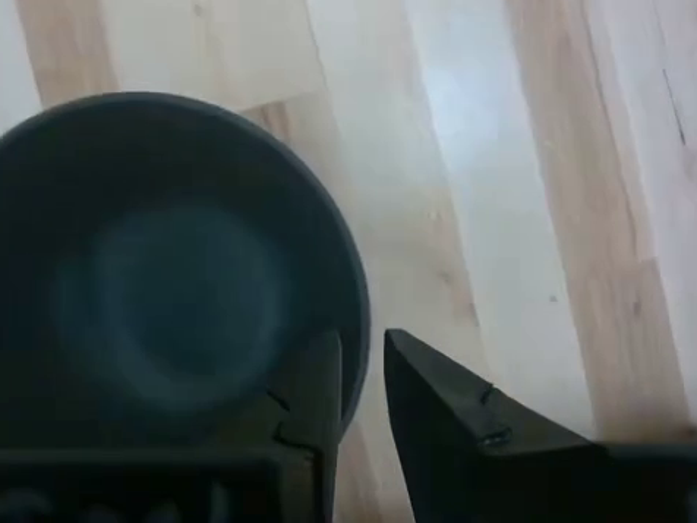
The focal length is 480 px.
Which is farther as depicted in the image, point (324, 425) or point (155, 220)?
point (155, 220)

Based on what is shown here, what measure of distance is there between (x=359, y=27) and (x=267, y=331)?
0.478 ft

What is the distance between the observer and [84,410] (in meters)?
0.180

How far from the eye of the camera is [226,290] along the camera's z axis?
8.11 inches

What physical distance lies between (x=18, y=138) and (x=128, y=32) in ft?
0.334

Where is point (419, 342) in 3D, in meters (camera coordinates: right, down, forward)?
(0.014, 0.016, 0.098)

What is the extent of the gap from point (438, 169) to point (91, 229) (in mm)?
153

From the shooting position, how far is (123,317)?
0.655 ft

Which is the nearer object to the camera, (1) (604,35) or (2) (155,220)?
(2) (155,220)

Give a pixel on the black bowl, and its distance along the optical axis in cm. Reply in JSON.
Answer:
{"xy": [123, 277], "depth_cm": 19.8}

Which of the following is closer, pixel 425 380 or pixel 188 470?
pixel 188 470

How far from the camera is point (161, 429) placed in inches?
7.57

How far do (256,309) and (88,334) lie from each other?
7.1 centimetres

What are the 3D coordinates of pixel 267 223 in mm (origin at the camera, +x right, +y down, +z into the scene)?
(-34, -16, 193)

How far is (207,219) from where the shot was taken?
0.652 feet

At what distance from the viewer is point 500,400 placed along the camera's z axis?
0.238ft

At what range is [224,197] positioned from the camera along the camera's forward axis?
0.191 m

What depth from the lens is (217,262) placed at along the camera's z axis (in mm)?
204
